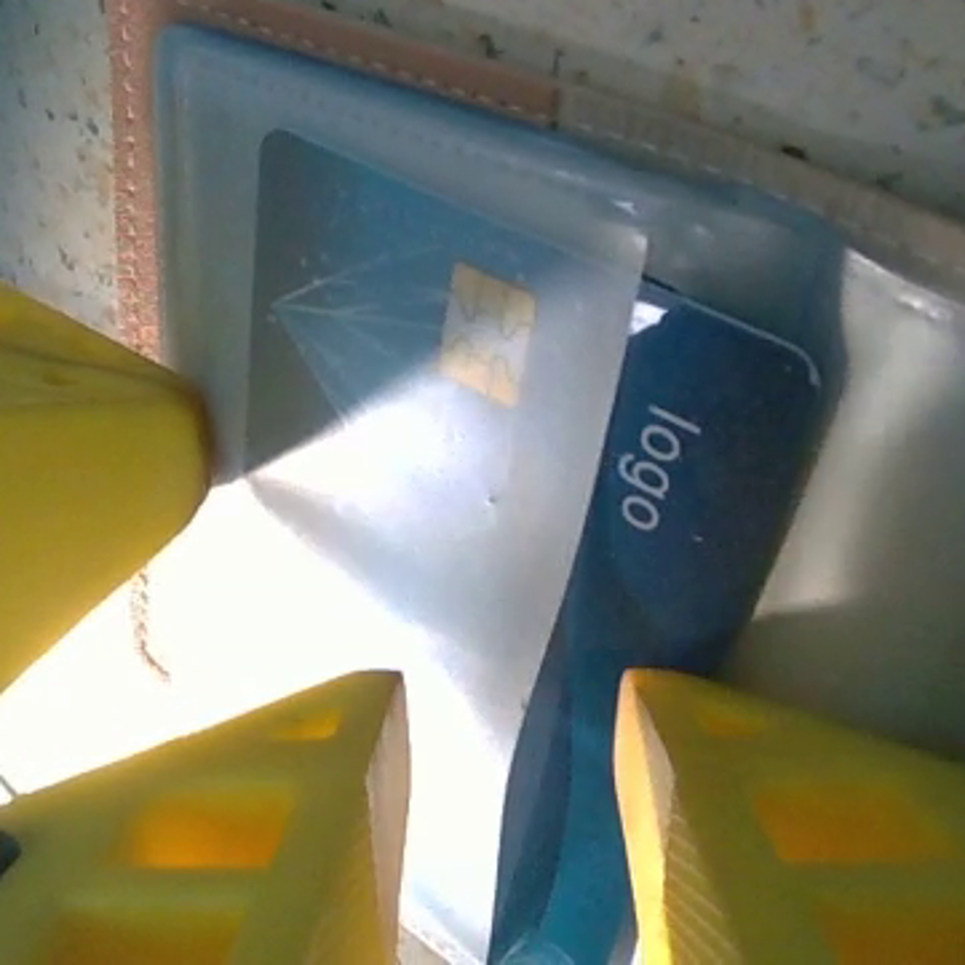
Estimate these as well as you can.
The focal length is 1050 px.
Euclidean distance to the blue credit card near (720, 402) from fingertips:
4 centimeters.
